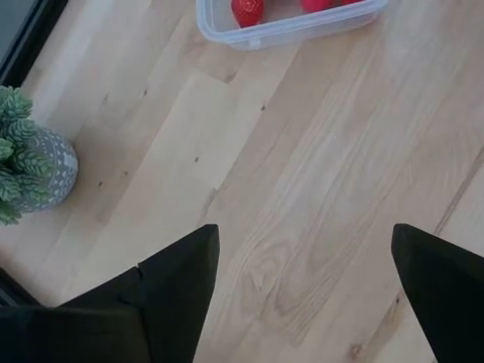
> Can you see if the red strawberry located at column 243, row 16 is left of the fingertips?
Yep.
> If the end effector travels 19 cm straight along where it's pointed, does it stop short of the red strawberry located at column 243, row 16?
Yep.
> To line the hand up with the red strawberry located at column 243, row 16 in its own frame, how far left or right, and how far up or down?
4.5 cm to the left and 10.1 cm up.
